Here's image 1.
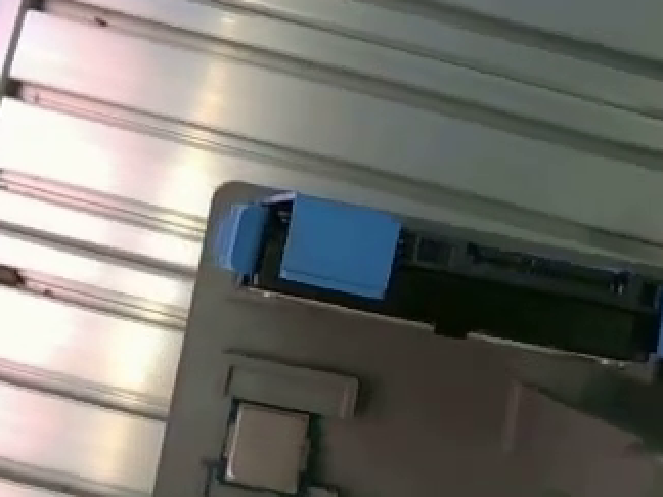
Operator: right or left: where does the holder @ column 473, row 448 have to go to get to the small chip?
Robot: left
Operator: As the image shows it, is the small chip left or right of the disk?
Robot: left
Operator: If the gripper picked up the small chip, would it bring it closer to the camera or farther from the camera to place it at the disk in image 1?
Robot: closer
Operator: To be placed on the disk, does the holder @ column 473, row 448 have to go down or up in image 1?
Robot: up
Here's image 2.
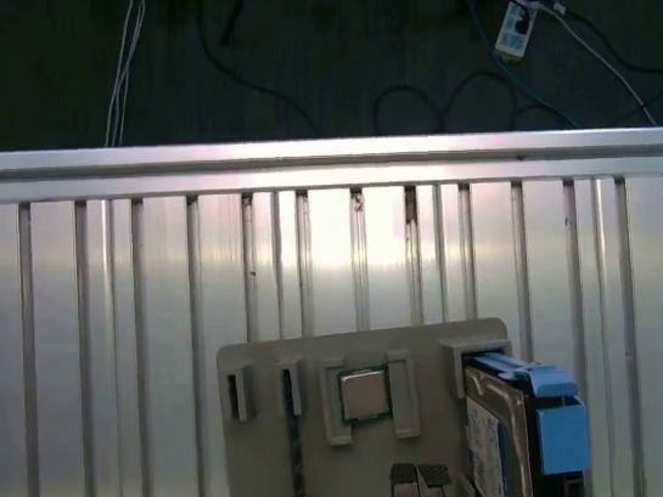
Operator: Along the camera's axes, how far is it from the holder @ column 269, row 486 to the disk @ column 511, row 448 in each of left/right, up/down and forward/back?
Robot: 139 mm right / 64 mm up / 119 mm back
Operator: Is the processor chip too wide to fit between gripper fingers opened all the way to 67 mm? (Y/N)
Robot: N
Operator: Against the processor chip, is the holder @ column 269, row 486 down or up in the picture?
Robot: down
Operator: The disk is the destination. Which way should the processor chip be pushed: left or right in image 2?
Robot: right
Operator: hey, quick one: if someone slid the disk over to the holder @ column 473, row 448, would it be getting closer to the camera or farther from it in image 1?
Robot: farther
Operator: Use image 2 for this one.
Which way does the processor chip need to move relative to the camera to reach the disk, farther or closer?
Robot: closer
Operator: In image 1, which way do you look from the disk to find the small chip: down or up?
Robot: down
